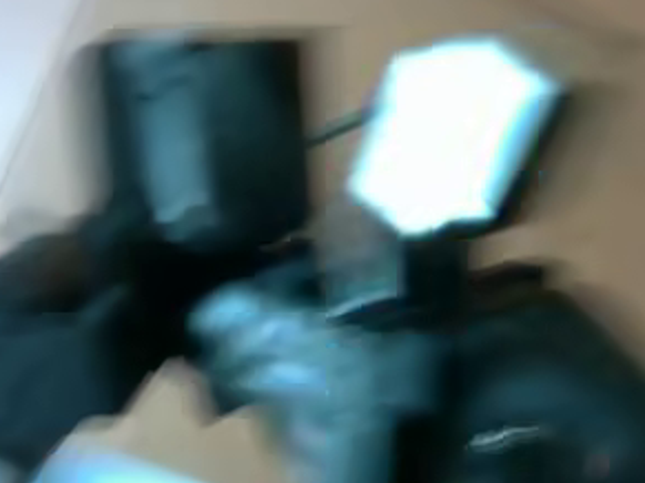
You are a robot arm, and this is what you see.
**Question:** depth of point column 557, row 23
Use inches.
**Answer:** 36.4

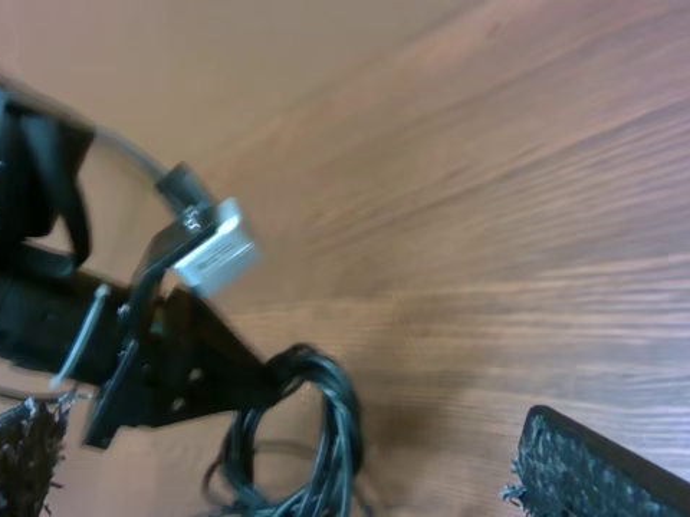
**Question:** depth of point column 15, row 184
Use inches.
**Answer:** 7.3

